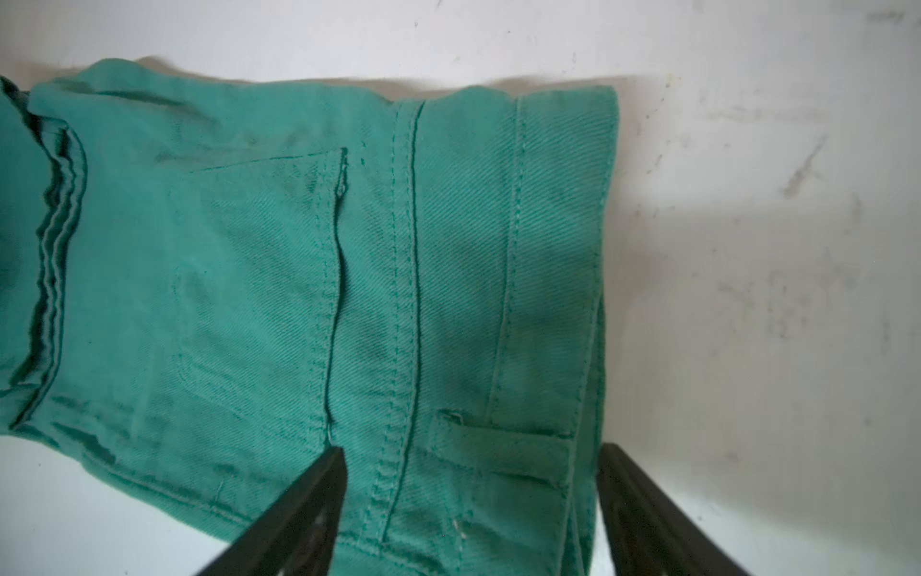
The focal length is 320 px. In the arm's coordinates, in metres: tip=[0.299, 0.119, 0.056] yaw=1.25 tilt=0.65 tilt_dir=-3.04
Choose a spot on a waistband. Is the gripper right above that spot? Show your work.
Waistband: pixel (553, 250)
Spot straight below the gripper: (489, 428)
Gap right in the image ≈ 0.027 m
Gap up in the image ≈ 0.063 m
Image right, in the arm's axes = (cos(yaw), sin(yaw)) = (cos(1.25), sin(1.25)) = (0.315, 0.949)
Image up, in the arm's axes = (-sin(yaw), cos(yaw)) = (-0.949, 0.315)
Move = gap right × image right + gap up × image up = 0.027 × (0.315, 0.949) + 0.063 × (-0.949, 0.315) = (-0.051, 0.045) m
Goal = tip + move = (0.299, 0.119) + (-0.051, 0.045) = (0.248, 0.164) m
Distance to move = √((-0.051)² + 0.045²) = 0.068 m
Lined up (within 0.02 m)? 0.068 ≥ 0.02, so no
